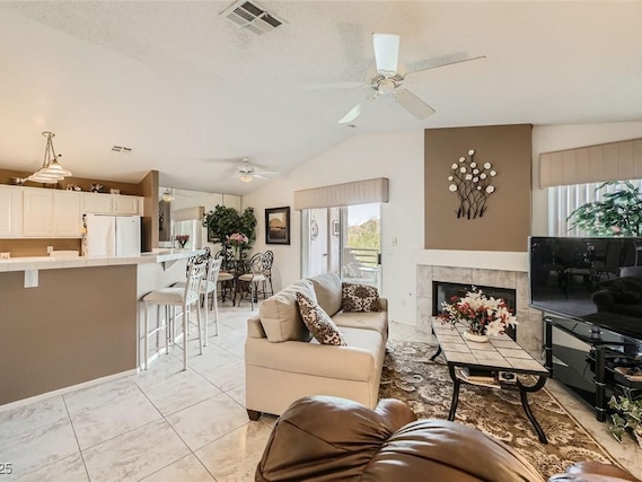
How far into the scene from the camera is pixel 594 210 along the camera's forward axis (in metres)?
3.14

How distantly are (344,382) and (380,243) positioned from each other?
322 centimetres

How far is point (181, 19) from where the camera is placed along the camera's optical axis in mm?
2092

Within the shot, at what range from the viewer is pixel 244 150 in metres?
4.99

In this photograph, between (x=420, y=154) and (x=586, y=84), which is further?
(x=420, y=154)

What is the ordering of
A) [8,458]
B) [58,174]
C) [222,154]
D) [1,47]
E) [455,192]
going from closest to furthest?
[8,458] → [1,47] → [58,174] → [455,192] → [222,154]

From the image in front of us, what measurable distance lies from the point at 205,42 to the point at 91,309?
8.10ft

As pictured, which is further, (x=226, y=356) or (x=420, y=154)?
(x=420, y=154)

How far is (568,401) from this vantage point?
261 centimetres

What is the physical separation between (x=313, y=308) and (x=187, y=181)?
186 inches

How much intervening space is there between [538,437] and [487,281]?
2.13 m

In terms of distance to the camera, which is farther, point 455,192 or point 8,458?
point 455,192

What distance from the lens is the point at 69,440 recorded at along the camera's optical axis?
6.35 feet

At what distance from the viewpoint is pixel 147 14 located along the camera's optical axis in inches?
80.5

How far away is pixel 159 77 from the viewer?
2989 millimetres

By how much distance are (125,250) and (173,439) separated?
4021 millimetres

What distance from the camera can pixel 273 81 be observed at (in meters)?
3.08

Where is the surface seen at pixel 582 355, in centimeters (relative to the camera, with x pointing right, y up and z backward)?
(252, -110, -305)

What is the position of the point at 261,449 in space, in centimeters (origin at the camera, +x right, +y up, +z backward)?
(-39, -133, -194)

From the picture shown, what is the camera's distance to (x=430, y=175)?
4351 mm

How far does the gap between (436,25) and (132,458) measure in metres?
3.34

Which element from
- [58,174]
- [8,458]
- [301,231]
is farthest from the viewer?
[301,231]

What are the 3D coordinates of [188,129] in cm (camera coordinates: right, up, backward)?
(-179, 151, -407)
